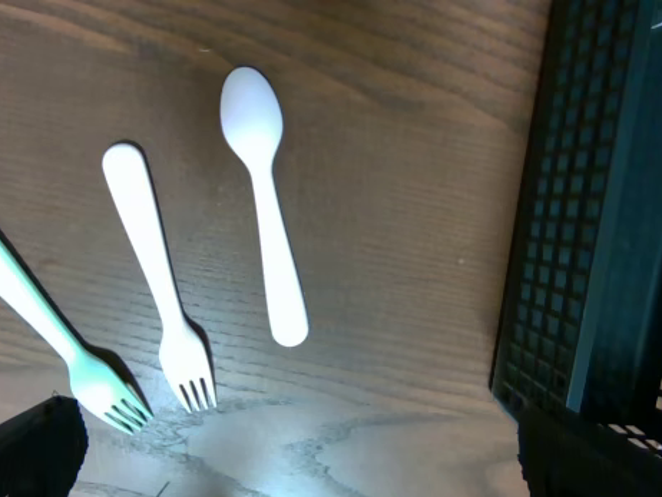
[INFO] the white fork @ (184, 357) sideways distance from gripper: 6.4 centimeters to the left
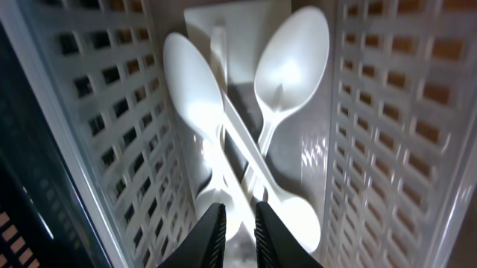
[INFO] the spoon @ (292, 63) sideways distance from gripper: 3.2 centimeters to the right
